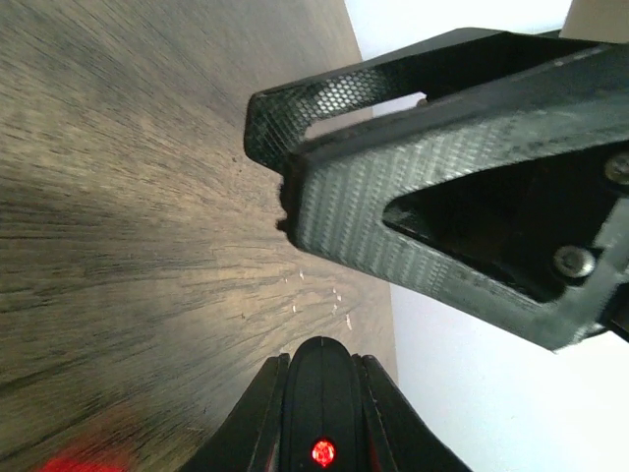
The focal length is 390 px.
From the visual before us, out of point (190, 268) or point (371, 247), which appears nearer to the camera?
point (371, 247)

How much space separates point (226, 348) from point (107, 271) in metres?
0.055

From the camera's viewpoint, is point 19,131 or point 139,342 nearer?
point 19,131

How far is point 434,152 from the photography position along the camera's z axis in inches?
2.36

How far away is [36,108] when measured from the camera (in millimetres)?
70

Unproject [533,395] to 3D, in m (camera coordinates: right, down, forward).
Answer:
(0.387, 0.282, 0.688)

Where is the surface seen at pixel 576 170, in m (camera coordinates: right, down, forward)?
(0.052, -0.014, 0.077)

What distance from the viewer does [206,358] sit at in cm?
11.5

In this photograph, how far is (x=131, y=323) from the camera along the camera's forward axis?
87 millimetres

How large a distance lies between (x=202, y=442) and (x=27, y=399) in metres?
0.057

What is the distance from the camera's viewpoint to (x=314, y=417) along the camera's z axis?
6.8cm

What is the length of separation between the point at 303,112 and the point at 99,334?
0.066 m

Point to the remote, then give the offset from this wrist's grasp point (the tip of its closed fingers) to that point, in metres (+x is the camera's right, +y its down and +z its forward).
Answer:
(323,394), offset (0.000, -0.005, -0.023)

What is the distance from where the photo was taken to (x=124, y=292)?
86mm

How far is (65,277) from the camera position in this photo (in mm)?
72

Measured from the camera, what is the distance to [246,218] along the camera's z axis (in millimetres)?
152

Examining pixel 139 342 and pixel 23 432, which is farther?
pixel 139 342

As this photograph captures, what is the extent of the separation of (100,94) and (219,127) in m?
0.055
